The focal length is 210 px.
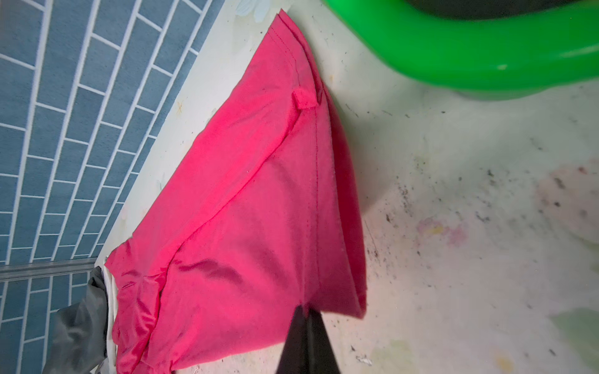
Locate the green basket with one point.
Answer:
(470, 55)

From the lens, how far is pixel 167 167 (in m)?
0.418

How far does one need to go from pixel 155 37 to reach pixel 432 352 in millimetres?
558

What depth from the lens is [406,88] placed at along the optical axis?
15.8cm

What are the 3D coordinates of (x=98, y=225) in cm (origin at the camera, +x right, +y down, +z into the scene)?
(-61.8, 8.8, 63.1)

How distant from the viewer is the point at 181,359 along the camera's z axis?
28.5cm

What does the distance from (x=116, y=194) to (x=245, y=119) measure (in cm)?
56.0

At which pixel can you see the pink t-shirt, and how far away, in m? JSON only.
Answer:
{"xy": [259, 211], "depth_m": 0.224}

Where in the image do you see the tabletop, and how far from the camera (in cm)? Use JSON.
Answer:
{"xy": [470, 226], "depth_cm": 12.7}

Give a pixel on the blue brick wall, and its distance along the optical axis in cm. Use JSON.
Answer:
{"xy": [64, 130], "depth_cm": 41.6}

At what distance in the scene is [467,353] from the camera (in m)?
0.122

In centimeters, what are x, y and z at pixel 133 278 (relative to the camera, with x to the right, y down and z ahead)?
(-33.0, 15.3, 40.8)

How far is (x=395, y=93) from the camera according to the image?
0.163 metres

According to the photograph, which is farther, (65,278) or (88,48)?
(65,278)

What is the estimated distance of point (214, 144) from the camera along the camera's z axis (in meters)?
0.286

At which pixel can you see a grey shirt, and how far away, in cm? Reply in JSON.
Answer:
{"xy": [77, 323], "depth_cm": 51.4}

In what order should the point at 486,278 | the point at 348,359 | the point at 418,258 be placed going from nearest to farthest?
the point at 486,278 → the point at 418,258 → the point at 348,359

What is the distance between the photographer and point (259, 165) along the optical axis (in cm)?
22.8

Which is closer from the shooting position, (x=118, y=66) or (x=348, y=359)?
(x=348, y=359)

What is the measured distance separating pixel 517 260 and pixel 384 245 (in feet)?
0.229

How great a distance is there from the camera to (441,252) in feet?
0.441

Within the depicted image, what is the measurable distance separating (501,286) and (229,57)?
385 millimetres
